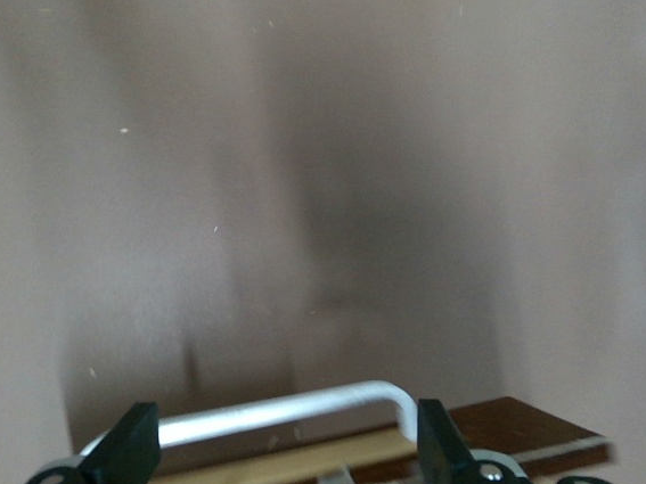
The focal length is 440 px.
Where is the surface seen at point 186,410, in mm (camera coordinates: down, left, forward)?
(136, 110, 350)

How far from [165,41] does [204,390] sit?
0.929ft

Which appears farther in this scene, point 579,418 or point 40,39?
point 579,418

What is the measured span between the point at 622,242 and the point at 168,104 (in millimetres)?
432

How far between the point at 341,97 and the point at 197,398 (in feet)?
0.908

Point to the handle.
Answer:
[280, 409]

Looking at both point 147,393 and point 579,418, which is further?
point 579,418

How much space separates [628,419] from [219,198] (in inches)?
17.00

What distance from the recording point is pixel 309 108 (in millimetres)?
374

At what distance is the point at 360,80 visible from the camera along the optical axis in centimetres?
38.2

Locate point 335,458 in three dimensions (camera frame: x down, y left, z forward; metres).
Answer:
(0.121, -0.007, 0.244)

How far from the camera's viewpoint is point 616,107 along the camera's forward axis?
0.427 m

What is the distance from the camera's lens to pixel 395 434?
0.269 meters

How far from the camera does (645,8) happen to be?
17.18 inches

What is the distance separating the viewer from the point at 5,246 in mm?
329

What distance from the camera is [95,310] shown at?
34.0 centimetres

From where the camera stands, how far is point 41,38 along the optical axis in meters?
0.338
